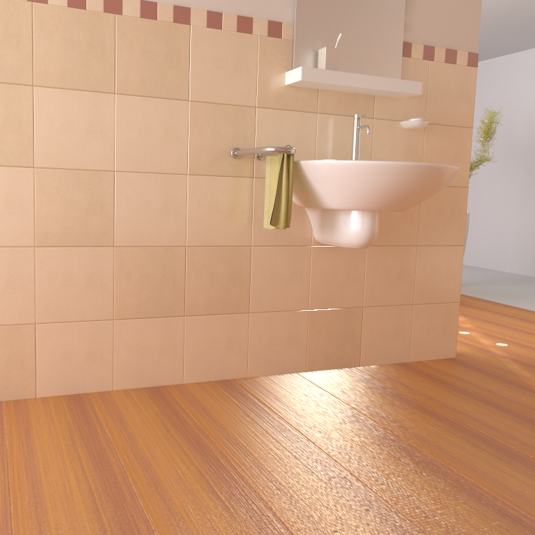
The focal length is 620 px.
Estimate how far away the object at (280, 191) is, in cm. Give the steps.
Endpoints: (280, 154), (277, 228)
True size ≈ 27.2 cm
Size in the image = √((280 − 277)² + (228 − 154)²) = 74 px
Depth = focal length × true size ÷ size in the image = 620 × 27.2 ÷ 74 = 227.9 cm
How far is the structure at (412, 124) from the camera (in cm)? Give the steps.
Endpoints: (401, 124), (428, 122)
True size ≈ 11.7 cm
Size in the image = √((428 − 401)² + (124 − 122)²) = 27 px
Depth = focal length × true size ÷ size in the image = 620 × 11.7 ÷ 27 = 268.7 cm
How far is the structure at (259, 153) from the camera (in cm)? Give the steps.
Endpoints: (231, 154), (295, 151)
True size ≈ 23.2 cm
Size in the image = √((295 − 231)² + (154 − 151)²) = 64 px
Depth = focal length × true size ÷ size in the image = 620 × 23.2 ÷ 64 = 224.8 cm
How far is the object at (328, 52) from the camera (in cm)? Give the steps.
Endpoints: (340, 33), (336, 70)
True size ≈ 14.5 cm
Size in the image = √((340 − 336)² + (70 − 33)²) = 37 px
Depth = focal length × true size ÷ size in the image = 620 × 14.5 ÷ 37 = 243.0 cm
